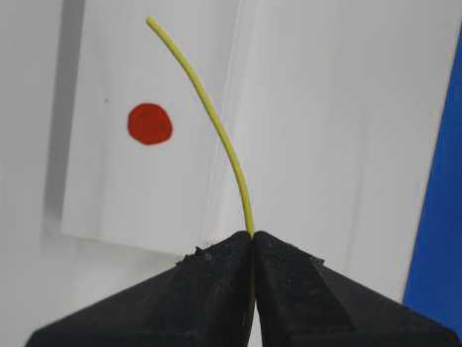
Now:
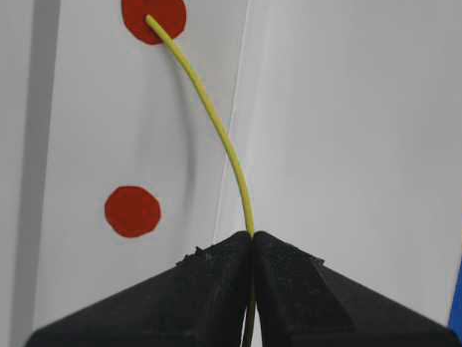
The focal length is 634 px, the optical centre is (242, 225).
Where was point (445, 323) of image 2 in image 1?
[440, 96]
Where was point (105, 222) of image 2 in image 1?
out of view
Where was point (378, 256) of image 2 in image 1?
[382, 31]
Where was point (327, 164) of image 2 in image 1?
out of view
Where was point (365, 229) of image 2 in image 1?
[371, 5]
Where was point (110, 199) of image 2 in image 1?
out of view
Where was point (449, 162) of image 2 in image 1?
out of view
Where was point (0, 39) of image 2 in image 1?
out of view
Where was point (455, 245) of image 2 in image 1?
[450, 23]
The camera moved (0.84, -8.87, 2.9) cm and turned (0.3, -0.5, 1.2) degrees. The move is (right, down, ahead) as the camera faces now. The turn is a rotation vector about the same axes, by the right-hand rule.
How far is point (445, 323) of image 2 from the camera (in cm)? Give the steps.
Same point in image 1: (440, 96)
Lens distortion: small
With the camera's turn undone = (440, 96) rotated by (-0.3, 0.5, -1.2) degrees = (443, 95)
Disparity in y = 95 - 323 = -228 px
Pixels from centre = 95 - 225 = -130 px
Depth = (focal length * move down - pixels from centre * move ahead) / disparity = (634 * (-8.87) - (-130) * 2.9) / (-228) = (-5623.58 - (-377)) / (-228) = -5246.58 / (-228) = 23.0 cm
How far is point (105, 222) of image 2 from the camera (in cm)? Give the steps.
Same point in image 1: out of view, so can't triangulate
Depth by eye: about 19.4 cm
